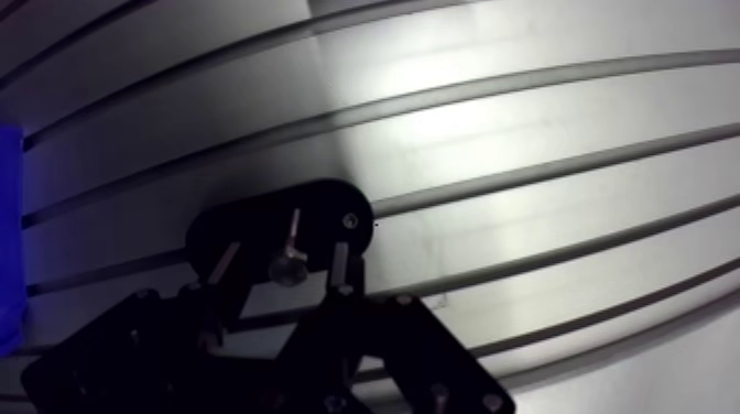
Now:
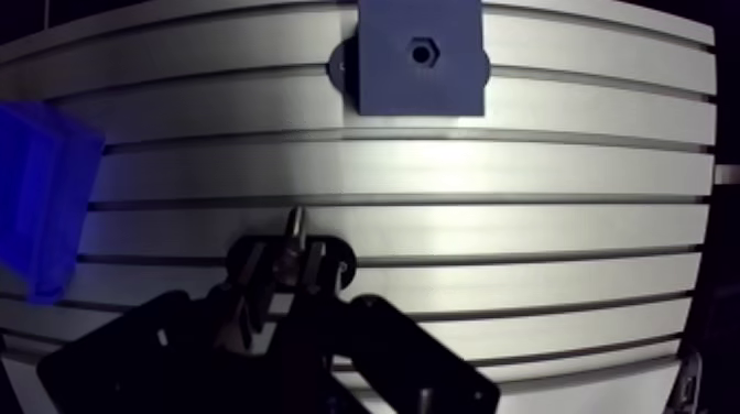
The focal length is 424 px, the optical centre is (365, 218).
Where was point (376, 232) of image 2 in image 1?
[394, 158]
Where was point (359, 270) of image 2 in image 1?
[380, 221]
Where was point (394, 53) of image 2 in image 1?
out of view
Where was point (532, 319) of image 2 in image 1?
[637, 246]
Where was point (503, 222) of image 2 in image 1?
[573, 109]
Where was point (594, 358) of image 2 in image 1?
[715, 284]
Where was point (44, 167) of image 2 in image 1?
out of view
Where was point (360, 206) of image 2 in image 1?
[365, 123]
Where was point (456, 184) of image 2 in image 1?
[494, 63]
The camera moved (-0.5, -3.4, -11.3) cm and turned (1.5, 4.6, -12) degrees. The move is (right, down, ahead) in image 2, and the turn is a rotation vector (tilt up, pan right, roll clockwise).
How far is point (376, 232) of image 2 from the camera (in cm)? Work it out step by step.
In image 1: (394, 158)
Lens distortion: small
Without the rotation = (394, 158) rotated by (-1.5, -4.6, 12) degrees = (371, 173)
Disparity in y = 173 − 232 = -59 px
Pixels from centre = 173 − 218 = -45 px
Depth = (focal length × move down − pixels from centre × move ahead) / disparity = (424 × (-3.4) − (-45) × (-11.3)) / (-59) = (-1441.6 − 508.5) / (-59) = -1950.1 / (-59) = 33.1 cm
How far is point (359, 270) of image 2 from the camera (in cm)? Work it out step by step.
In image 1: (380, 221)
Lens distortion: small
Without the rotation = (380, 221) rotated by (-1.5, -4.6, 12) degrees = (344, 232)
Disparity in y = 232 − 270 = -38 px
Pixels from centre = 232 − 218 = 14 px
Depth = (focal length × move down − pixels from centre × move ahead) / disparity = (424 × (-3.4) − 14 × (-11.3)) / (-38) = (-1441.6 − (-158.2)) / (-38) = -1283.4 / (-38) = 33.8 cm
